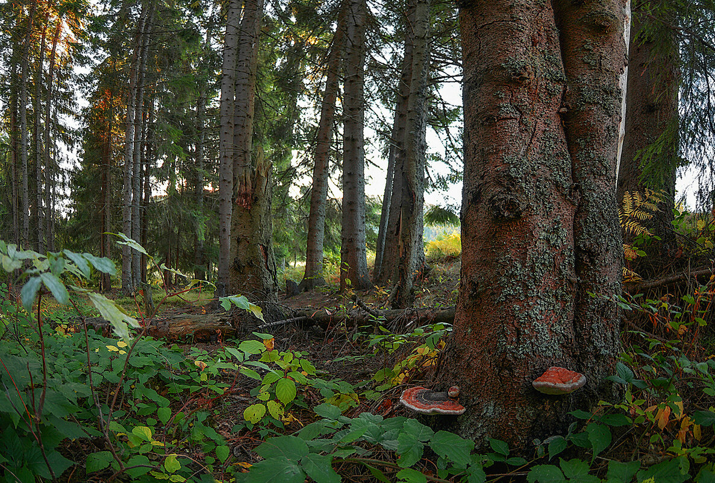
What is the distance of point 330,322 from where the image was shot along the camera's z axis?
4.31 meters

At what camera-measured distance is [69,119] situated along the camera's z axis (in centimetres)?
1500

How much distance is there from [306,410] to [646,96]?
509 cm

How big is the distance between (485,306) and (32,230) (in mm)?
18118

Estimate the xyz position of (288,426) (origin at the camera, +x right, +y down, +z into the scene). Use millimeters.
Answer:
(-447, 1200, 2398)

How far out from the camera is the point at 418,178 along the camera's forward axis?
5074 millimetres

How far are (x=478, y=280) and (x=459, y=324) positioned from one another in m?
0.28

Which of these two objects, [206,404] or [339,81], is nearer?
[206,404]

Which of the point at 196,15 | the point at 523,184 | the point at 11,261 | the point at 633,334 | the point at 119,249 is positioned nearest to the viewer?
the point at 11,261

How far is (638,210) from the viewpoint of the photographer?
11.9 feet

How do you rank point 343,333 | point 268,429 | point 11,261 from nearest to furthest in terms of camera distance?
point 11,261 → point 268,429 → point 343,333

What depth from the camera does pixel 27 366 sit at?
1.57 metres

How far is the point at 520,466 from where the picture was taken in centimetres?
158

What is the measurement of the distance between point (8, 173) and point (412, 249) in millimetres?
19717

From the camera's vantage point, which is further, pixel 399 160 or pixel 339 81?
pixel 339 81

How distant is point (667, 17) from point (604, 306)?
4.18 metres

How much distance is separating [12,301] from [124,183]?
978 centimetres

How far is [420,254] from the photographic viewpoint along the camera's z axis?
274 inches

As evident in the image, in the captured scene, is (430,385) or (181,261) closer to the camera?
(430,385)

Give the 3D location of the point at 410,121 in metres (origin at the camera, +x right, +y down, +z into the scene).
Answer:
(0.77, -1.74, 5.36)

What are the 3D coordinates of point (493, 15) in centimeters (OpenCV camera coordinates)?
(73, -121, 198)

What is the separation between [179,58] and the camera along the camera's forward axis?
40.3 feet

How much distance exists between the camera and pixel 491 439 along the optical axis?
170 cm
